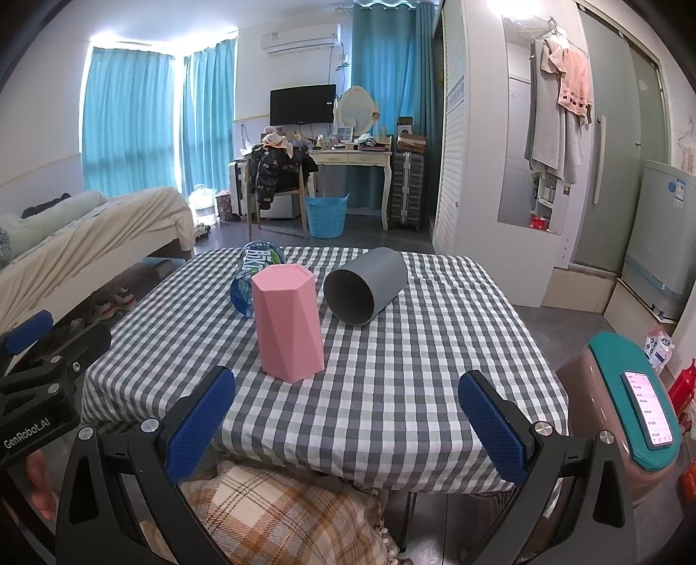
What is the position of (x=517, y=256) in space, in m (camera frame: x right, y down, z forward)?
(0.848, -0.180, 1.141)

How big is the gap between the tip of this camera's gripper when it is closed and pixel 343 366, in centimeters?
13.4

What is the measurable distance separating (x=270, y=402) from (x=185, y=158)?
12.831ft

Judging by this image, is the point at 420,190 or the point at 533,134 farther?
the point at 420,190

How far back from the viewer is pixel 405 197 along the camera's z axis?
7.197 feet

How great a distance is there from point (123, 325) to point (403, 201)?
2.262m

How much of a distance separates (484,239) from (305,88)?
2.345 m

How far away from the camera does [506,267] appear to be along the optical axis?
1182 millimetres

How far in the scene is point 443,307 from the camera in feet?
1.153

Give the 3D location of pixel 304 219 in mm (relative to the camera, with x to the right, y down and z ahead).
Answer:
(-336, -565, 2009)

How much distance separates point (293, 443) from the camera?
0.181 metres

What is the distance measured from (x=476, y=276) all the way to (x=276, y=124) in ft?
9.202

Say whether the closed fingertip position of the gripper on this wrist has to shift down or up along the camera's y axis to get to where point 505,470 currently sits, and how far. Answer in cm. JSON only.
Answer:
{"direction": "down", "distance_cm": 1.7}

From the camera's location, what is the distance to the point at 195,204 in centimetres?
246.5

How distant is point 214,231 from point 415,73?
2.536 metres

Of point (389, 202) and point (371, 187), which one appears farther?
point (371, 187)

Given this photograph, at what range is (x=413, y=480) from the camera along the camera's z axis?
18.2 centimetres

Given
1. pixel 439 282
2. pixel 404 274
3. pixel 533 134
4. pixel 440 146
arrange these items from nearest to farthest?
pixel 404 274 < pixel 439 282 < pixel 533 134 < pixel 440 146

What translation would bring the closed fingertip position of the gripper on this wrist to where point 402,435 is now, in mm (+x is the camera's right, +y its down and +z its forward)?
(42, 76, 58)

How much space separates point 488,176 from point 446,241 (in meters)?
0.475

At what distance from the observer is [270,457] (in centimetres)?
18.3

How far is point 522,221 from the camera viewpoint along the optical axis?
3.541 ft

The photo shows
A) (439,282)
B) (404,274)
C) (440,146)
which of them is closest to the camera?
(404,274)

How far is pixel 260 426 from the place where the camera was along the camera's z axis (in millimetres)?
191

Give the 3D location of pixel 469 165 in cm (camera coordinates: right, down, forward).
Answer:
(53.2, -55.8, 100.1)

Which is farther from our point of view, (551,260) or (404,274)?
(551,260)

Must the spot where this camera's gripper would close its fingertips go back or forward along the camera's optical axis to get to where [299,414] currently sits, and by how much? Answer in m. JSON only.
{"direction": "forward", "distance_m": 0.076}
